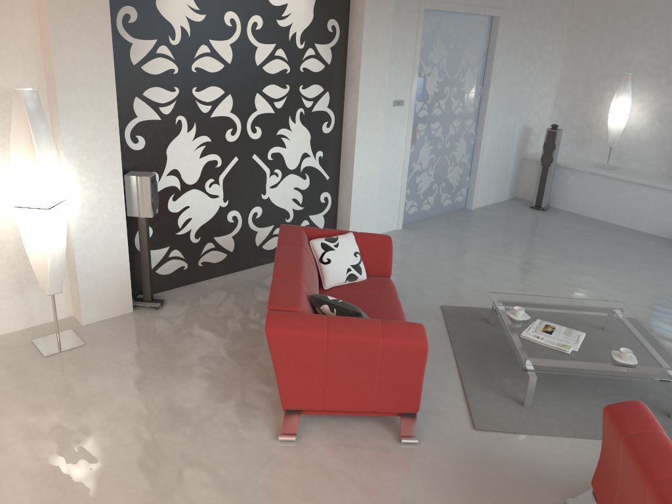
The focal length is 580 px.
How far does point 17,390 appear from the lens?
144 inches

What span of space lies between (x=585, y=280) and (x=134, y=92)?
4.55 m

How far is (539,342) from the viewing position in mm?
4009

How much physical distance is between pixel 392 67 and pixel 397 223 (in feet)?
6.00

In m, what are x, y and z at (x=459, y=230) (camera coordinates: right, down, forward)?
(1.51, -0.26, 7.13)

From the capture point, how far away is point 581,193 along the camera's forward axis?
802 cm

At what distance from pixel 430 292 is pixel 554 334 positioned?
149cm

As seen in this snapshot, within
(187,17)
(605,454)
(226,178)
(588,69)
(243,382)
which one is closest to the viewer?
(605,454)

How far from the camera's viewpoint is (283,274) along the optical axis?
3757mm

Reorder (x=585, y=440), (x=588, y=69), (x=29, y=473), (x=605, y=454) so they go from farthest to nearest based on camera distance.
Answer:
(x=588, y=69), (x=585, y=440), (x=29, y=473), (x=605, y=454)

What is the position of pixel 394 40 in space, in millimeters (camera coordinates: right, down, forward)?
(603, -2196, 6038)

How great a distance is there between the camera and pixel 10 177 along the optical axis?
398cm

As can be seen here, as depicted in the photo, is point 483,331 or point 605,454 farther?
point 483,331

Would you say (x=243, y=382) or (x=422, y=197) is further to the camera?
(x=422, y=197)

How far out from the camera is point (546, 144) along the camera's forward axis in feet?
25.8

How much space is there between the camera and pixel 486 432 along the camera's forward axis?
3543mm

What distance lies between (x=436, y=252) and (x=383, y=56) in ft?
7.01

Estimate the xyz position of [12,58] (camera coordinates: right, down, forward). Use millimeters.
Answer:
(-2098, -1255, 3778)

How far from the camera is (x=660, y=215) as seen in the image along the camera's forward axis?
7.32 m

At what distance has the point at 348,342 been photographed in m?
3.21

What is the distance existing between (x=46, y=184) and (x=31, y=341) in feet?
4.10

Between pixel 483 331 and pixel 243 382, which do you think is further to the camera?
pixel 483 331

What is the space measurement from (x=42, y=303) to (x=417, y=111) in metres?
4.44
